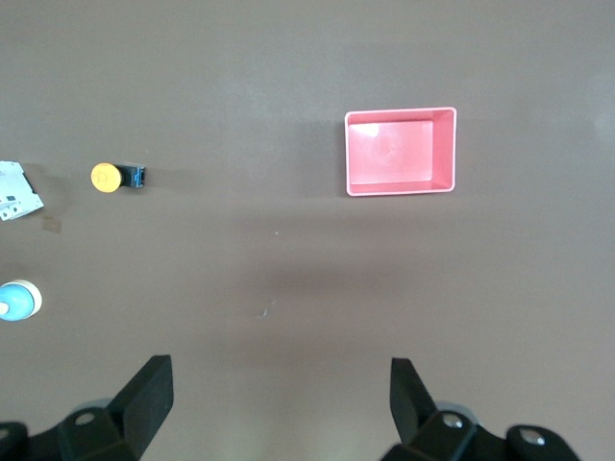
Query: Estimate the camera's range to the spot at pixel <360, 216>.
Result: 57.4 centimeters
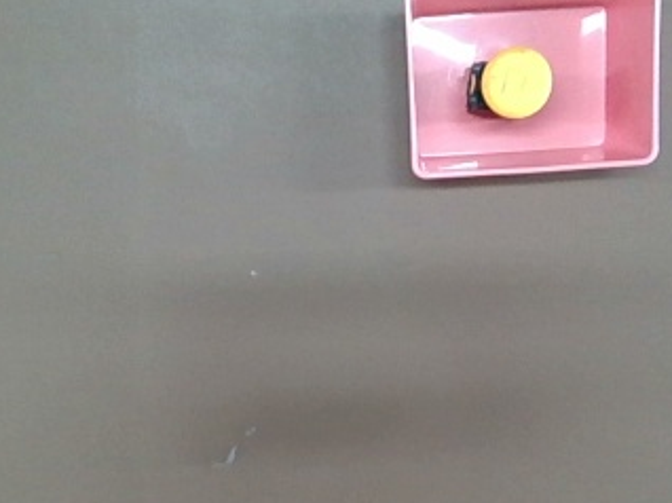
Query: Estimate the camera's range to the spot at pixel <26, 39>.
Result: 53.9 centimeters
